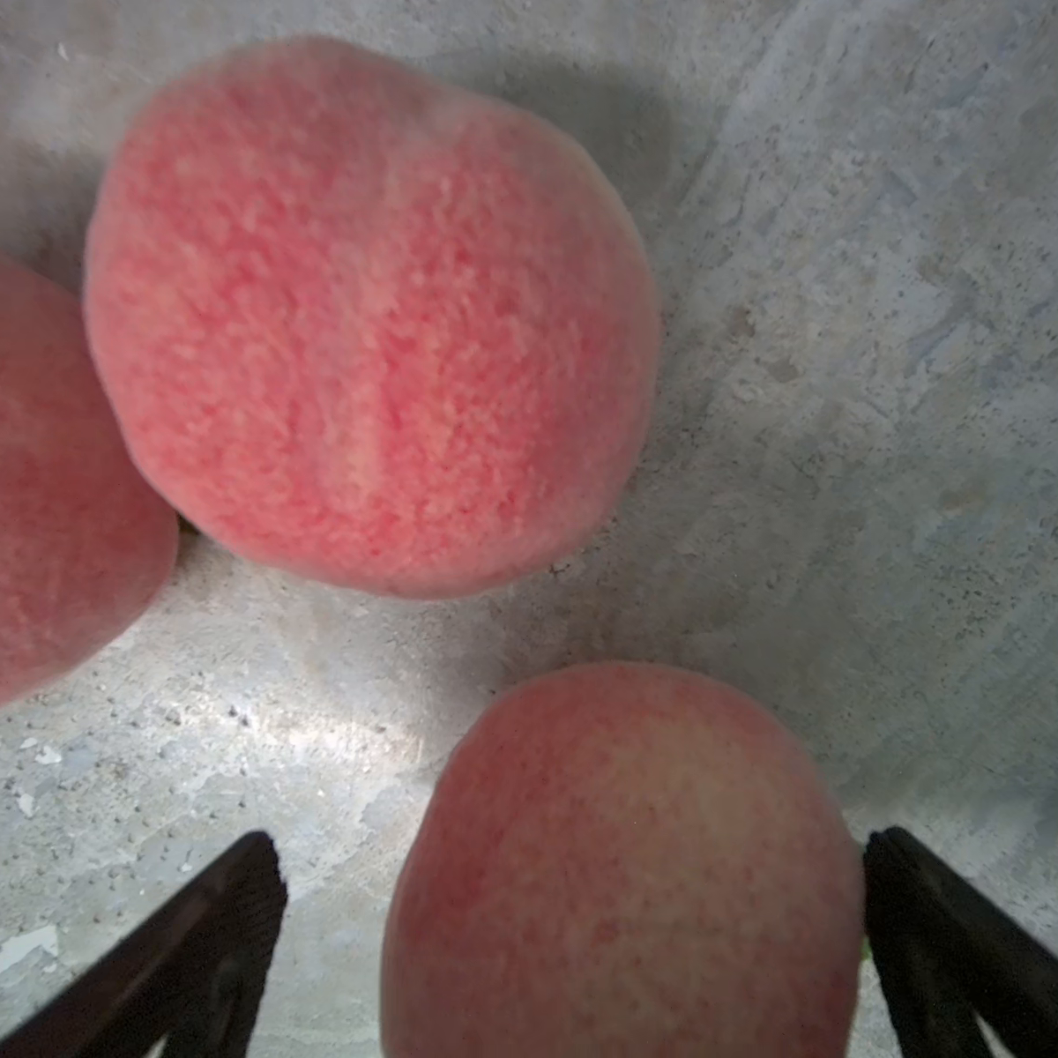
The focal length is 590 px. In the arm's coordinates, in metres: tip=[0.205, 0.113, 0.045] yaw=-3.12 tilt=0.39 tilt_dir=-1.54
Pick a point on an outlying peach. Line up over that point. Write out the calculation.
Outlying peach: pixel (615, 880)
Where the gripper would land: (561, 863)
Offset right in the image ~ 0.007 m
Offset up in the image ~ 0.011 m (as if seen from straight overhead; perspective puts the point's pixel below the landing spot)
Image right, in the arm's axes = (cos(yaw), sin(yaw)) = (cos(-3.12), sin(-3.12)) = (-1.000, -0.022)
Image up, in the arm's axes = (-sin(yaw), cos(yaw)) = (0.022, -1.000)
Move = offset right * image right + offset up * image up = 0.007 * (-1.000, -0.022) + 0.011 * (0.022, -1.000) = (-0.007, -0.011) m
Target = tip + move = (0.205, 0.113) + (-0.007, -0.011) = (0.198, 0.102) m
Distance to move = sqrt((-0.007)**2 + (-0.011)**2) = 0.013 m
Lined up before moving (within 0.02 m)? 0.013 < 0.02, so yes
